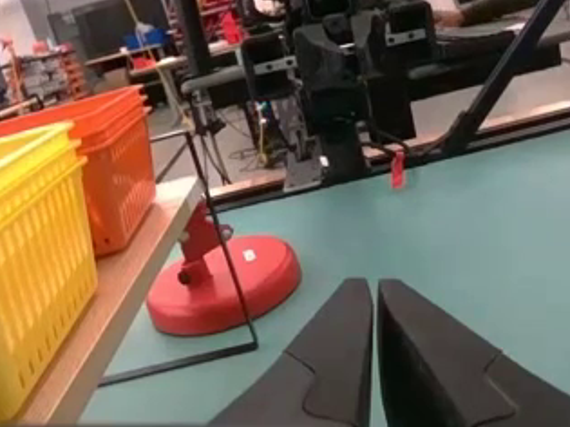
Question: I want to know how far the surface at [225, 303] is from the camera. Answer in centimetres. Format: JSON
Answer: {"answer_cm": 47.4}

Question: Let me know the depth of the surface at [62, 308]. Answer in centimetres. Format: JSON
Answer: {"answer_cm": 23.1}

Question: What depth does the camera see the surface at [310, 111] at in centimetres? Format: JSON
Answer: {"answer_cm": 71.7}

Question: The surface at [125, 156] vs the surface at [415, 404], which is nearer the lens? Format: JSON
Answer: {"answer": "surface at [415, 404]"}

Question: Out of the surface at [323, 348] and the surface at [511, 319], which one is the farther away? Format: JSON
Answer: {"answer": "surface at [511, 319]"}

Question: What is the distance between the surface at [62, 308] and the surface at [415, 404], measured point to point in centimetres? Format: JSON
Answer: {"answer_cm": 18.6}

